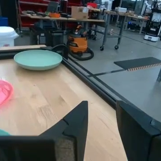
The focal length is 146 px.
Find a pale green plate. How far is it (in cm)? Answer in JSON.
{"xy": [38, 60], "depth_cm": 65.2}
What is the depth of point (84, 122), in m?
0.079
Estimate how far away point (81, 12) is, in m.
3.282
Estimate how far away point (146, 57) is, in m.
3.841
